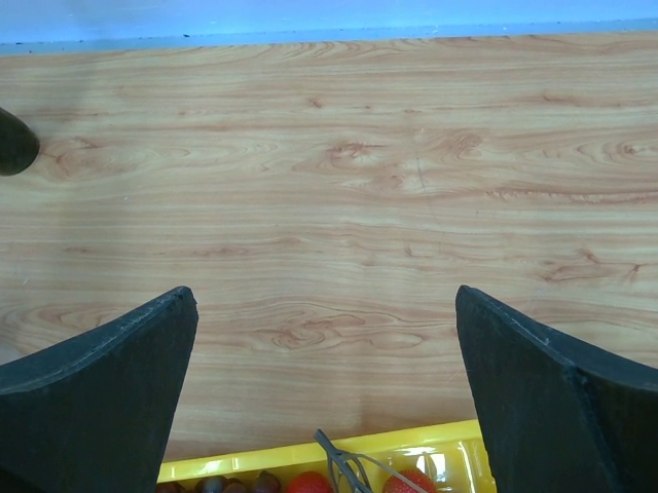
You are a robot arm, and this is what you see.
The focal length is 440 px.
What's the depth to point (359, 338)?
It's roughly 15.2 inches from the lens.

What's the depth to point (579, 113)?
It's roughly 17.7 inches from the lens.

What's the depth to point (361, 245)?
It's roughly 16.4 inches from the lens.

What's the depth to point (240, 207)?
It's roughly 17.4 inches from the lens.

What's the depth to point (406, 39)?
It's roughly 19.8 inches from the lens.

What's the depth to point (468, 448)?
It's roughly 12.6 inches from the lens.

